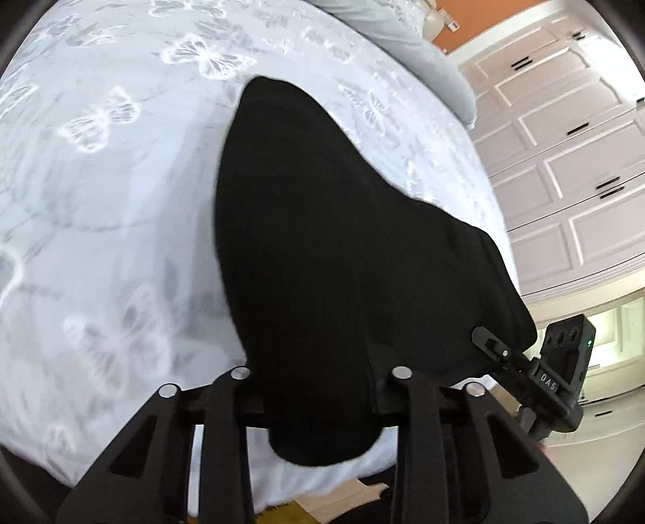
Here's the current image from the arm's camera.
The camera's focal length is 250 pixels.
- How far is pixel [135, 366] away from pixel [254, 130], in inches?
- roughly 6.6 inches
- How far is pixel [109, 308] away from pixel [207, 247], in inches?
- roughly 3.1 inches
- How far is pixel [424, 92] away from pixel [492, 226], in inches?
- roughly 20.7 inches
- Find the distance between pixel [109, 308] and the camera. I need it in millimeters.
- roughly 105 millimeters
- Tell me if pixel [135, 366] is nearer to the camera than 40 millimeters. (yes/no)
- no
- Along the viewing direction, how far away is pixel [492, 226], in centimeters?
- roughly 58.4 centimeters
